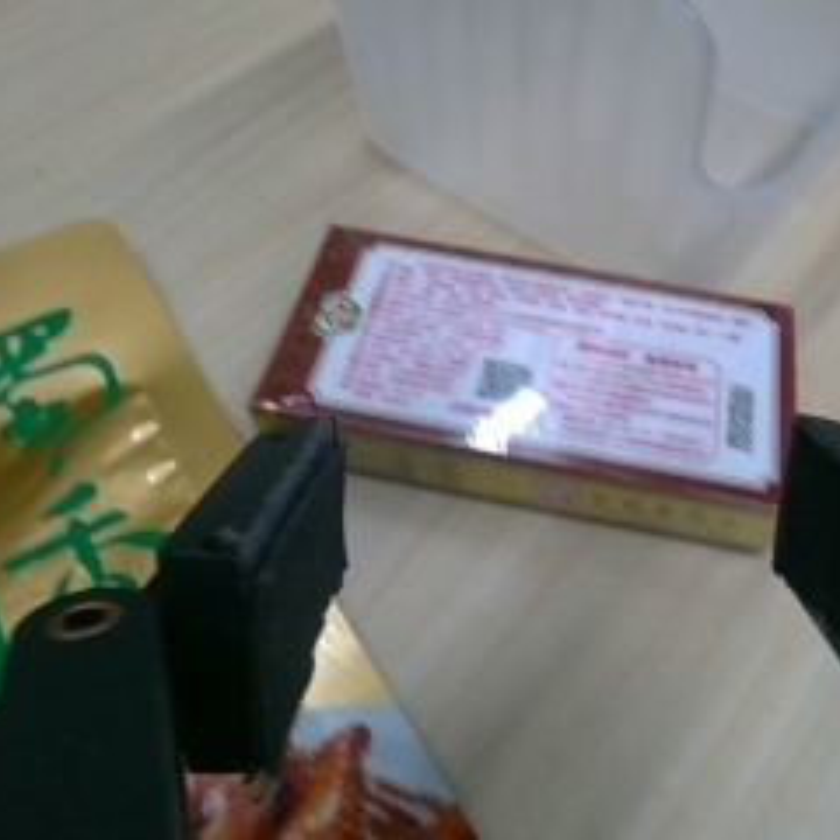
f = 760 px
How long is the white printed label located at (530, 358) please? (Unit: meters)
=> 0.103m
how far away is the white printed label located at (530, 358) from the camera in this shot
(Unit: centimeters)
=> 17.7cm
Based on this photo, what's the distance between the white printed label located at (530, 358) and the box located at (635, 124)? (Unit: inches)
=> 2.2in
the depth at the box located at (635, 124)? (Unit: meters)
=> 0.163m
